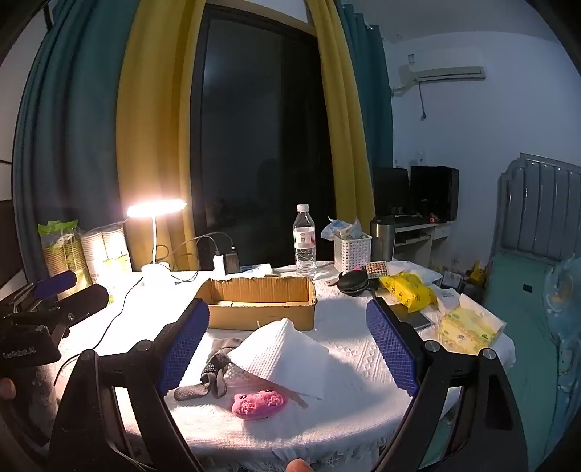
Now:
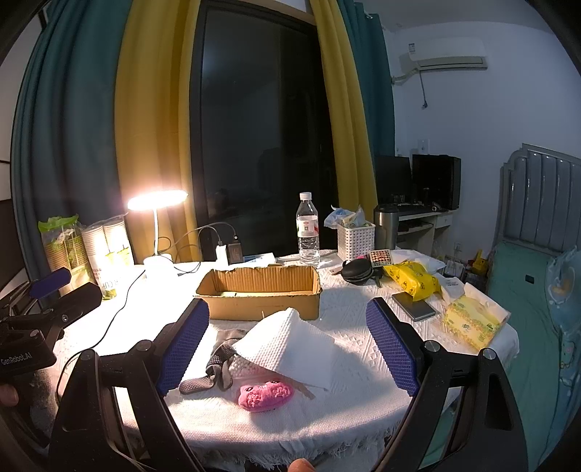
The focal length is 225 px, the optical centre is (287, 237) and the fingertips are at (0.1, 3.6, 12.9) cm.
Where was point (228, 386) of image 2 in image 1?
[222, 393]
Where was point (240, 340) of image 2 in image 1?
[235, 349]
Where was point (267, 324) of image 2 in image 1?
[262, 334]
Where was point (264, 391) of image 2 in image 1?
[257, 400]
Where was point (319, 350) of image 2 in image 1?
[313, 360]
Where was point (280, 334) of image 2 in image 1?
[274, 344]
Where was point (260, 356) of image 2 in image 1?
[255, 365]
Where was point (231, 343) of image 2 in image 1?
[226, 352]
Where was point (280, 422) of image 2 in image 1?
[272, 430]
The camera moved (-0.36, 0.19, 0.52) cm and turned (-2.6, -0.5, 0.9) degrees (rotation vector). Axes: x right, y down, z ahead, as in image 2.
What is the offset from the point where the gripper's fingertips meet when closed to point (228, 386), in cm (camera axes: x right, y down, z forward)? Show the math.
Match in image 1: (222, 393)
Lens distortion: too large to triangulate
Depth ≈ 26.0 cm
Right of the camera ≈ -8.4 cm
Down from the camera ≈ 21.2 cm
From the fingertips = (right, down, depth) - fingertips = (-8.4, 21.2, 26.0) - (0.1, 3.6, 12.9) = (-8.5, 17.6, 13.1) cm
Would the fingertips close on that exact spot? no
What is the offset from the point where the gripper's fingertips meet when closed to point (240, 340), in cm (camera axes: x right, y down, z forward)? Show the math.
Match in image 1: (235, 349)
Lens distortion: too large to triangulate
Depth ≈ 32.7 cm
Right of the camera ≈ -7.5 cm
Down from the camera ≈ 16.5 cm
From the fingertips = (right, down, depth) - fingertips = (-7.5, 16.5, 32.7) - (0.1, 3.6, 12.9) = (-7.6, 12.9, 19.8) cm
Would the fingertips close on that exact spot? no
